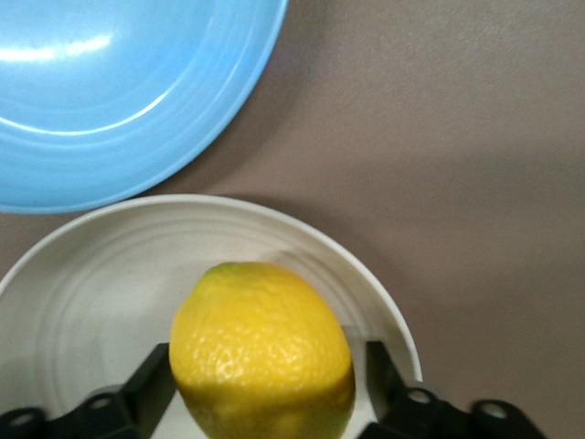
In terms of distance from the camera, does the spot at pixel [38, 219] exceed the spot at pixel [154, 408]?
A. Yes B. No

A.

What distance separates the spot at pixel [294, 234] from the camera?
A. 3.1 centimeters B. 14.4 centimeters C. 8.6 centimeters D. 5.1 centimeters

B.

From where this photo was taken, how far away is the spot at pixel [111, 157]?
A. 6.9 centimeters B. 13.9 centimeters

B.

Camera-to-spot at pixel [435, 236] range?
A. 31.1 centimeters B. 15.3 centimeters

B.

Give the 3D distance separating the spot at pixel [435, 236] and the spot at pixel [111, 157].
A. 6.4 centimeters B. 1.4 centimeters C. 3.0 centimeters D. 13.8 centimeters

D.

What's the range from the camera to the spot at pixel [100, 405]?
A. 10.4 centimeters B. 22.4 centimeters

A.

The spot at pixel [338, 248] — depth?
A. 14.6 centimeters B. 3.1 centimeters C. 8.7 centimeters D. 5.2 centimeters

A.

